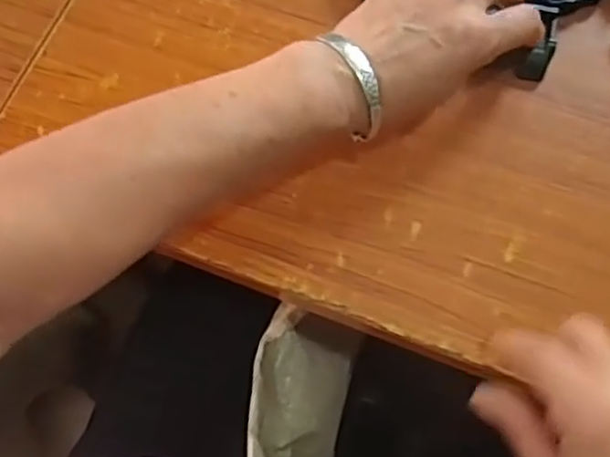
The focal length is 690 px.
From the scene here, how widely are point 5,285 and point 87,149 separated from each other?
0.07 metres

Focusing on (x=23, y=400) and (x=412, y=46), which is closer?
(x=412, y=46)

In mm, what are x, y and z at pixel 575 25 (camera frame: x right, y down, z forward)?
(186, -140, 464)

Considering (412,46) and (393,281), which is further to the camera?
(393,281)

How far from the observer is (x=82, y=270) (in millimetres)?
315

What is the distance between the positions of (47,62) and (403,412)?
0.40 m

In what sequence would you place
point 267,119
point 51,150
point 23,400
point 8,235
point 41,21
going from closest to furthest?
point 8,235, point 51,150, point 267,119, point 41,21, point 23,400

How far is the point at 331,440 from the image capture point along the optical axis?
0.53m

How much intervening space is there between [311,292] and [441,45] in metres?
0.16

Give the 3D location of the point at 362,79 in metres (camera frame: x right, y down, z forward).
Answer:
(0.031, -0.082, 0.370)

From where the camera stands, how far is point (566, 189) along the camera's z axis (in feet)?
1.41

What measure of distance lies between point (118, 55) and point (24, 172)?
0.585 feet

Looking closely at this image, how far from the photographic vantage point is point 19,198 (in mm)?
297

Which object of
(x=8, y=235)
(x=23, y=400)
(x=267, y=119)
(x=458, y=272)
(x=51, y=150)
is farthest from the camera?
(x=23, y=400)

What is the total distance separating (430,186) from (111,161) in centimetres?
20.3

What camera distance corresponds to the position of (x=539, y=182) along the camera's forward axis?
43.1cm

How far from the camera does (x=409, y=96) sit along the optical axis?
0.38 meters

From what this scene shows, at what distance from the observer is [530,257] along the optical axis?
1.368ft

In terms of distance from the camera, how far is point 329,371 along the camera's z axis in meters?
0.53

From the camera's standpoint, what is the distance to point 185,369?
1.896 feet

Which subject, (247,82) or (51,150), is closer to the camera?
(51,150)

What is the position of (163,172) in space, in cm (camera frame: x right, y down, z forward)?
(-6.7, -2.7, 32.7)

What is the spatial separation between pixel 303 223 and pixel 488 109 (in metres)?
0.14
